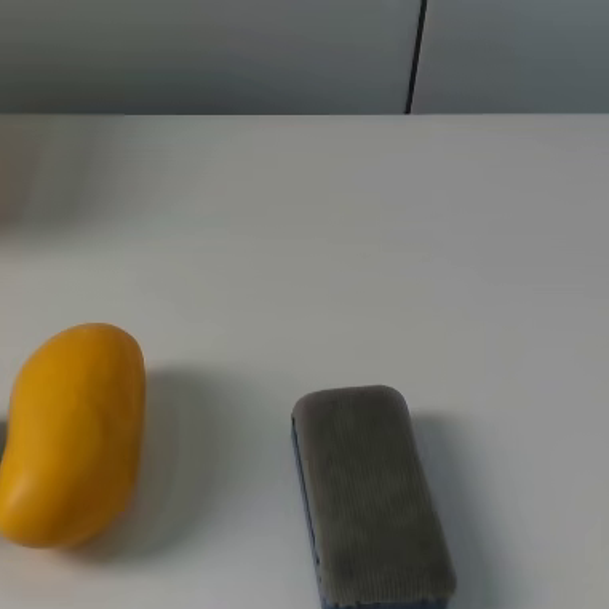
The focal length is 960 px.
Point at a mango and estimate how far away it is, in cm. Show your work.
Pixel: (72, 454)
Edge pixels: (8, 425), (140, 448)
Apparent span = √((140 − 8)² + (448 − 425)²) = 134 px
Physical span ≈ 5.8 cm
Distance = focal length × physical span ÷ apparent span = 960 × 5.8 ÷ 134 = 41.6 cm
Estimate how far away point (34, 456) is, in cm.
39.6
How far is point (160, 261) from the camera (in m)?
0.560
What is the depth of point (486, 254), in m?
0.567
